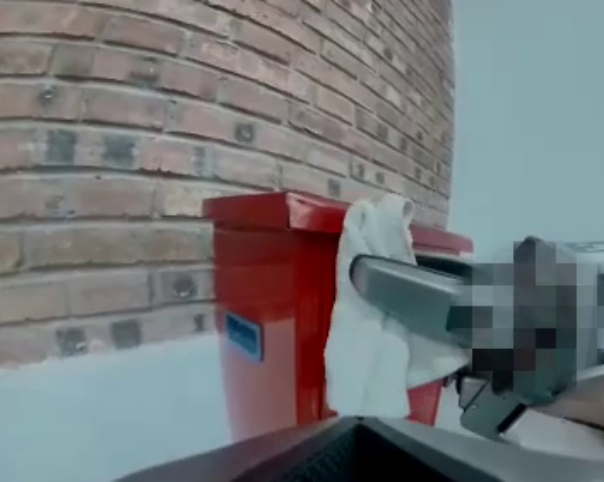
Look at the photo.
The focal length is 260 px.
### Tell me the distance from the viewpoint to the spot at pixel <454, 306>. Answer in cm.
11.7 cm.

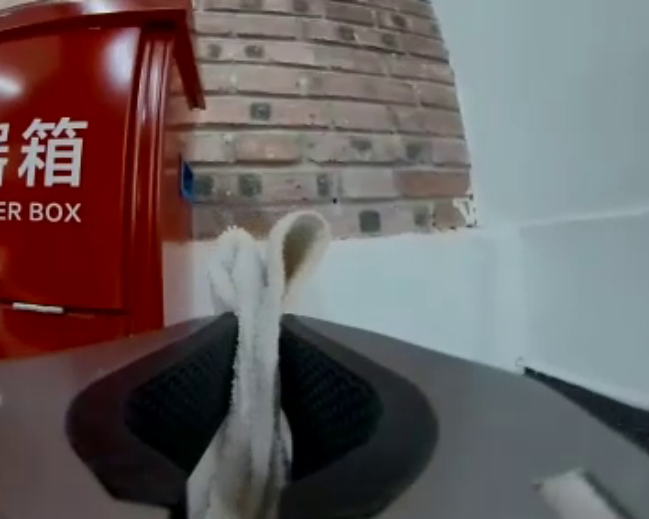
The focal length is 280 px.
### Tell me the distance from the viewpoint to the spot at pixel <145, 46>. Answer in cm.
12.0 cm.

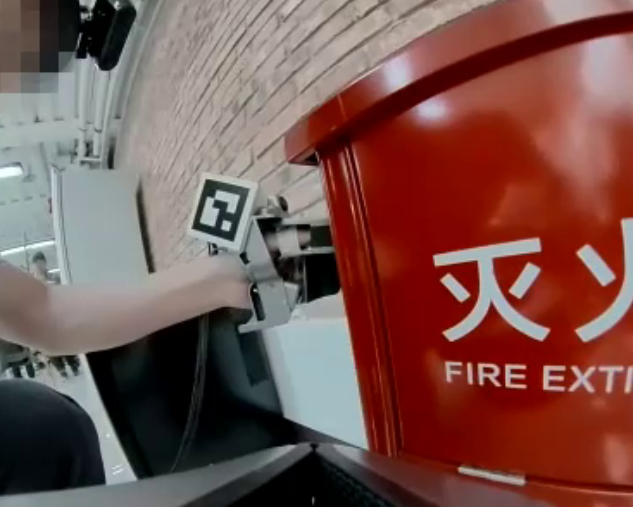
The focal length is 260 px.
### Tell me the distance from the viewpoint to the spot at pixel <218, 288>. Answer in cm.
26.8 cm.

